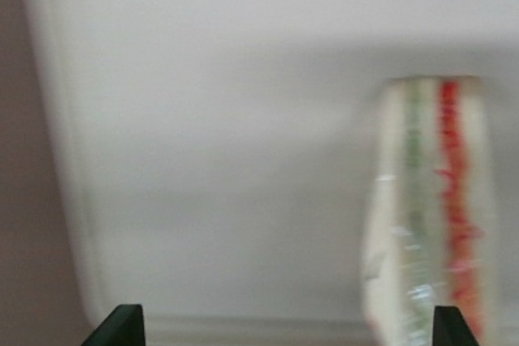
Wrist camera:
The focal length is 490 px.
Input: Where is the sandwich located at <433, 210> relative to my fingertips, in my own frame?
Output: Right 6.3 cm; up 1.3 cm; forward 7.7 cm.
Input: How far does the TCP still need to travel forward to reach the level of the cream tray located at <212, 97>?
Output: 12.3 cm.
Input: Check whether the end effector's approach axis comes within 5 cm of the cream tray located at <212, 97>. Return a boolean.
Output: False
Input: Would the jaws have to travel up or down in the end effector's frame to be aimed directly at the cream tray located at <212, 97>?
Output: Up.
